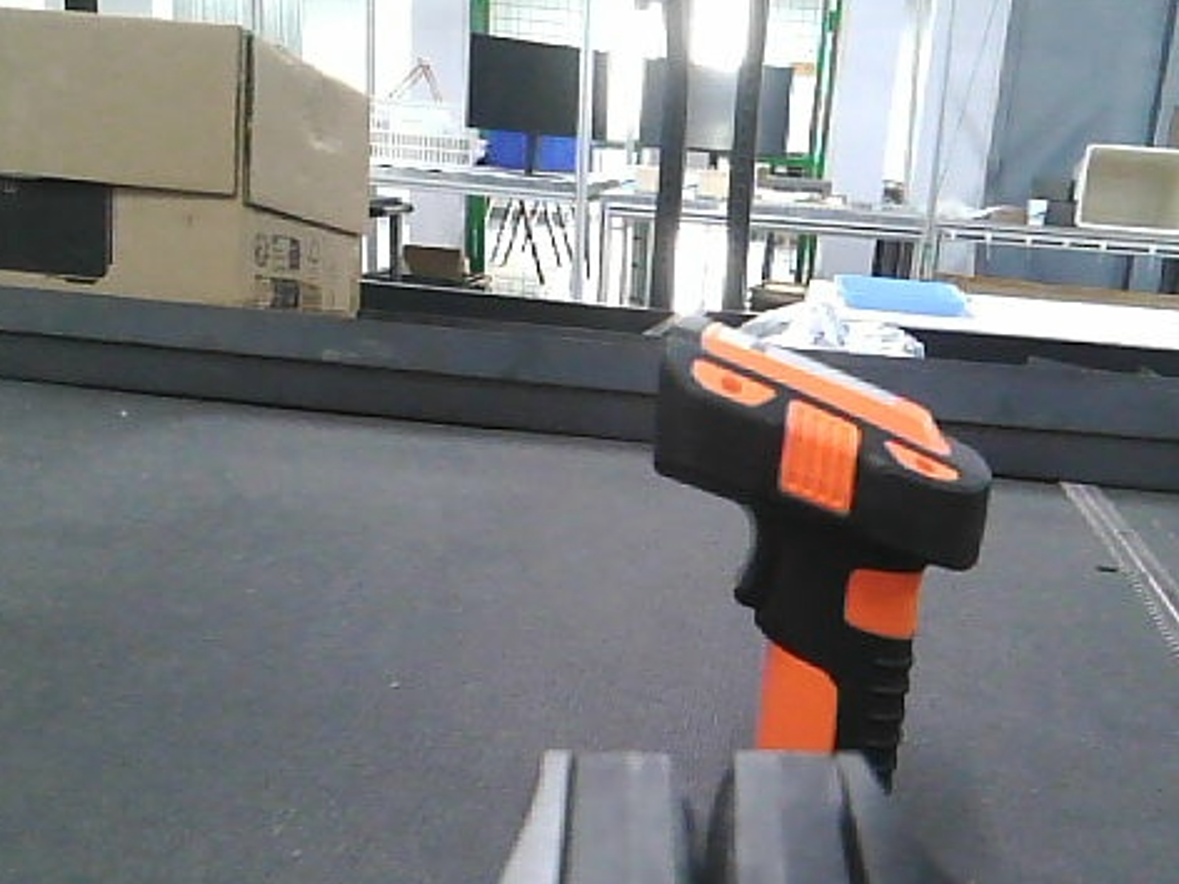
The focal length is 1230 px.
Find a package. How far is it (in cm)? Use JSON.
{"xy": [116, 156], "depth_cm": 100.6}
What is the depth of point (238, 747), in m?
0.487
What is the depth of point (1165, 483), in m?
0.948
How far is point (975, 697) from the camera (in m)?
0.572
